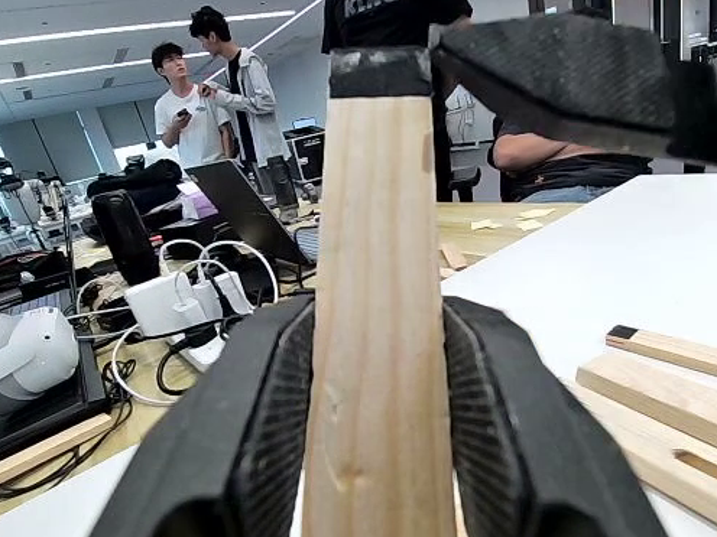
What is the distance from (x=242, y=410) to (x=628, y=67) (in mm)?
109

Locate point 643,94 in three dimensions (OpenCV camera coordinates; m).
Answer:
(0.064, -0.039, 0.098)

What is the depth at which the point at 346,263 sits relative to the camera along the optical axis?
0.316 feet

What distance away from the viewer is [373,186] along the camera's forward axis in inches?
4.07

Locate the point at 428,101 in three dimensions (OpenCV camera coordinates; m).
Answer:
(0.018, -0.042, 0.112)

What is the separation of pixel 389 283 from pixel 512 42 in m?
0.057

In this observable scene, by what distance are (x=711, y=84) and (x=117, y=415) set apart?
0.564 m

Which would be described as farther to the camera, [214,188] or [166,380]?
[214,188]

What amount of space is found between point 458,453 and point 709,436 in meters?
0.283

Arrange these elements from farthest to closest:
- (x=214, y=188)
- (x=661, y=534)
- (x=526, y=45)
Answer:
(x=214, y=188) → (x=526, y=45) → (x=661, y=534)

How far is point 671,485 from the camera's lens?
235 mm

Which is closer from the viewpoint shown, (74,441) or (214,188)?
(74,441)

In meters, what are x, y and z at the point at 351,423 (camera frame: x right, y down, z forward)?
(-0.001, 0.030, 0.082)

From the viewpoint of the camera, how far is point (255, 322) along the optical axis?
0.280 feet

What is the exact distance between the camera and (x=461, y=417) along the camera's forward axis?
76 millimetres

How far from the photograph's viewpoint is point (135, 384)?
562 millimetres

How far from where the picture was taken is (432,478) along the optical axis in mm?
77

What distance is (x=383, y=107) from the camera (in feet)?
0.366

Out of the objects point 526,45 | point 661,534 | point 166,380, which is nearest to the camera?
point 661,534

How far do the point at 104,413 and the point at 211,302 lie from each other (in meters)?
0.171

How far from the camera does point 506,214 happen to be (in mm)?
971

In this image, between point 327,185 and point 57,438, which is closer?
point 327,185

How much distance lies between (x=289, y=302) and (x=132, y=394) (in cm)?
52.4
